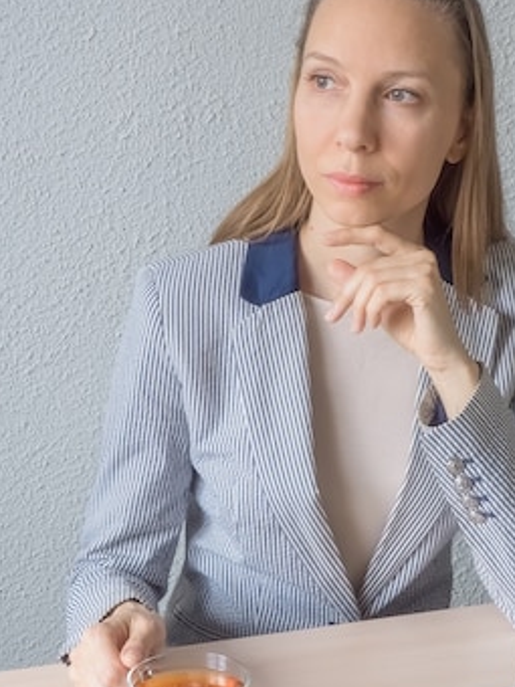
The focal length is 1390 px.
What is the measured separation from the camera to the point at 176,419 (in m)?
1.52

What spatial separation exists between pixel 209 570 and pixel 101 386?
21.2 inches

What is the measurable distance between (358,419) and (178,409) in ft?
0.65

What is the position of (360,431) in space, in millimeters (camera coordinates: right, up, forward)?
(114, -97, 1532)

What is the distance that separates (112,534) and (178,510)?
97 millimetres

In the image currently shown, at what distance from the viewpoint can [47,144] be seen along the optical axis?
192cm

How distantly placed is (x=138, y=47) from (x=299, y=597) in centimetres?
83

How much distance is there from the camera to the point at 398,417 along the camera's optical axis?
1.54m

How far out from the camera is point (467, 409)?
1353 mm

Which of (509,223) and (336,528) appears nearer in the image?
(336,528)

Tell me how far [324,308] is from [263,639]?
426mm

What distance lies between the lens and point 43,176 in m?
1.93

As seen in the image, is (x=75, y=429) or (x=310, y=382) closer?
(x=310, y=382)

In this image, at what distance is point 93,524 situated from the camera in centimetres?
147

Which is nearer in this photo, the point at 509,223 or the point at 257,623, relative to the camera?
the point at 257,623

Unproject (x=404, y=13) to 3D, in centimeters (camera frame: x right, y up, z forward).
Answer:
(16, 35, 150)

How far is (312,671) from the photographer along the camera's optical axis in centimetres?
122

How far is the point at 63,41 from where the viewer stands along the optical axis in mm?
1897

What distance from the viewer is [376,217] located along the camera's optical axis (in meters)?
1.50

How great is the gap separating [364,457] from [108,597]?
36 cm

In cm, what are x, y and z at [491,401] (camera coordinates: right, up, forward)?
(23, -6, 137)
